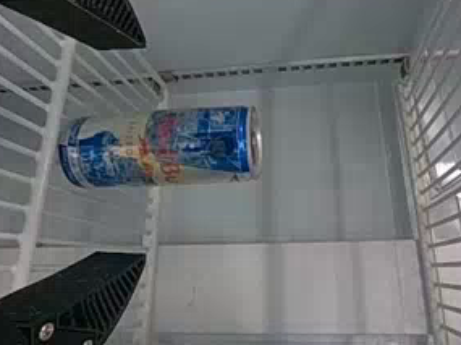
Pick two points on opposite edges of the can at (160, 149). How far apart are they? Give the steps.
Actual size ≈ 5.1 cm
Edge pixels: (158, 110), (162, 184)
Apparent size = sqrt((162 - 158)^2 + (184 - 110)^2) = 74 px
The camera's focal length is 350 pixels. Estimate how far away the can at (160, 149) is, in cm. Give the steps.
Depth = focal length * actual size / apparent size = 350 * 5.1 / 74 = 24.1 cm
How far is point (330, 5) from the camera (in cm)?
30.8
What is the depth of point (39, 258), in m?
0.377
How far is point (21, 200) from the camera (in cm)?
41.6
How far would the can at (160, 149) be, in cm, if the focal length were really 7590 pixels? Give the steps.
Depth = focal length * actual size / apparent size = 7590 * 5.1 / 74 = 523.1 cm
